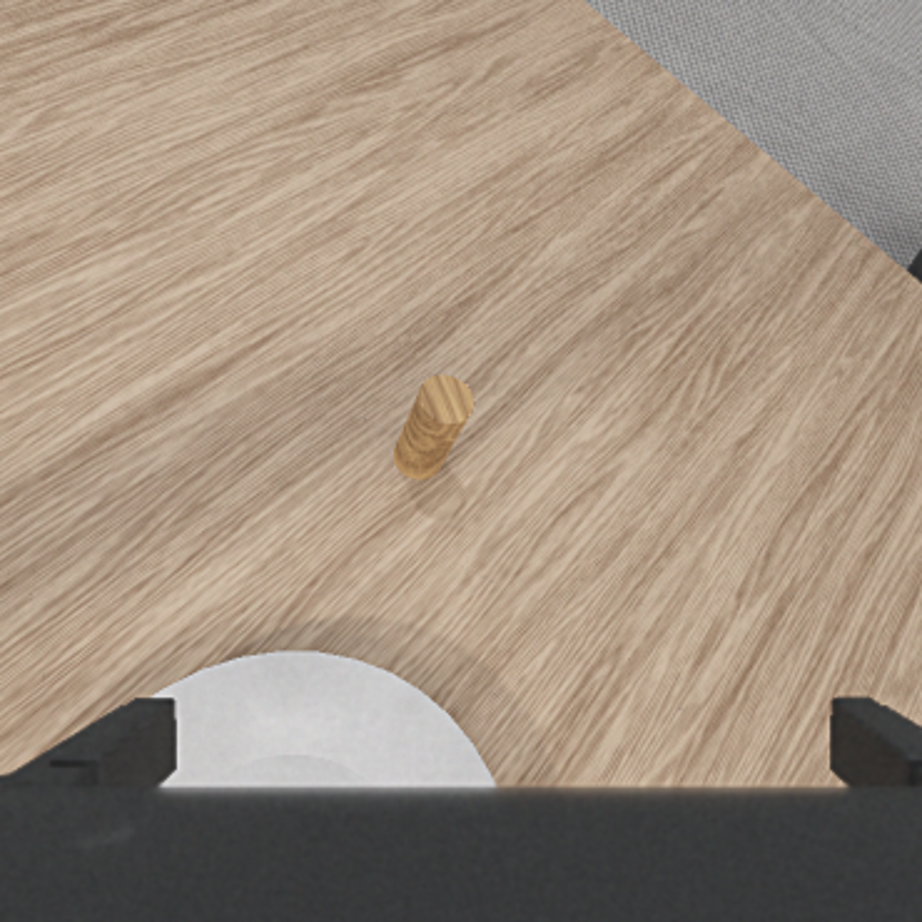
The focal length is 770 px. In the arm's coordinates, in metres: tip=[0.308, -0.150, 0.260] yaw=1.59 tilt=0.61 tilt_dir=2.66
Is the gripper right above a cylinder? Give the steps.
Cylinder: at (432, 427)
Going straight down, the gripper lands at: (314, 824)
Error right in the image ≈ 0.035 m
Error up in the image ≈ 0.189 m
Image right, in the arm's axes = (cos(yaw), sin(yaw)) = (cos(1.59), sin(1.59)) = (-0.019, 1.000)
Image up, in the arm's axes = (-sin(yaw), cos(yaw)) = (-1.000, -0.019)
Move = error right · image right + error up · image up = 0.035 · (-0.019, 1.000) + 0.189 · (-1.000, -0.019) = (-0.190, 0.031) m
New position = tip + move = (0.308, -0.150) + (-0.190, 0.031) = (0.118, -0.119) m
Distance to move = √((-0.190)² + 0.031²) = 0.193 m
Lined up (within 0.02 m)? 0.193 ≥ 0.02, so no
